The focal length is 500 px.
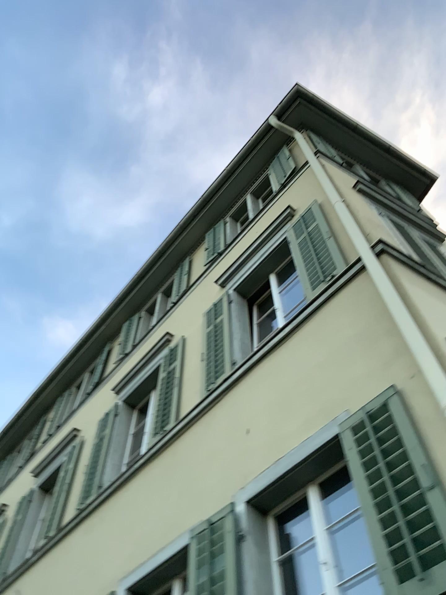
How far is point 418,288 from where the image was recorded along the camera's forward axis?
363cm

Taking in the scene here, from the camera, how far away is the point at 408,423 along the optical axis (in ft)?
9.24

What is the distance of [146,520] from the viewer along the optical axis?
174 inches

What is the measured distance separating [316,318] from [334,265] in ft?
1.92

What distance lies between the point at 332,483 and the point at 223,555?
0.97 meters

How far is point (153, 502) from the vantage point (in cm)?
452

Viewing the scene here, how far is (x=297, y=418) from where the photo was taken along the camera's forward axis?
3.74m

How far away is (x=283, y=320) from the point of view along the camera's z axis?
473cm

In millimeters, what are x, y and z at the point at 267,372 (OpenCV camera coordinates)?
(407, 720, 4477)

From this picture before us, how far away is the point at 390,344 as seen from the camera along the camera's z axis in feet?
11.1

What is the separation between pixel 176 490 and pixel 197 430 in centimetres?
64

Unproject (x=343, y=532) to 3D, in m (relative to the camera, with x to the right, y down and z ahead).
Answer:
(0.96, 1.90, 3.92)

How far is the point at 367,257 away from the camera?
409 cm

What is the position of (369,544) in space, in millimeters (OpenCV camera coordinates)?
(765, 1308, 2578)

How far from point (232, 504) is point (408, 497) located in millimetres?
1514

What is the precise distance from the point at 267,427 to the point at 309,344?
2.56 feet

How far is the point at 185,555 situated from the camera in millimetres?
4020
